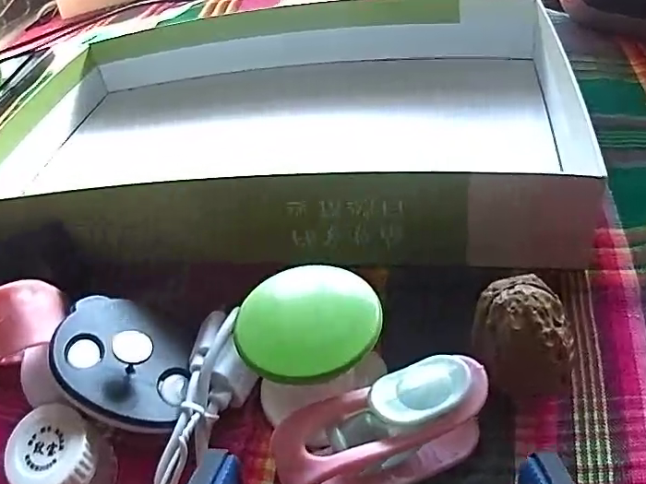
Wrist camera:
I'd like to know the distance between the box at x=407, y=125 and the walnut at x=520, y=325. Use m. The 3D distance between the box at x=407, y=125 and the walnut at x=520, y=325 comes to 0.13 meters.
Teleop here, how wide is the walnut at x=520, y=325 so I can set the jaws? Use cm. The span of the walnut at x=520, y=325 from edge to edge is 2 centimeters.
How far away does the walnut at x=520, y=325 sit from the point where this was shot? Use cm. Measured from the camera, the walnut at x=520, y=325 is 12 centimeters away.
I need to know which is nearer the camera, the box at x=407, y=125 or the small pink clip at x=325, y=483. The nearer to the camera, of the box at x=407, y=125 and the small pink clip at x=325, y=483, is the small pink clip.
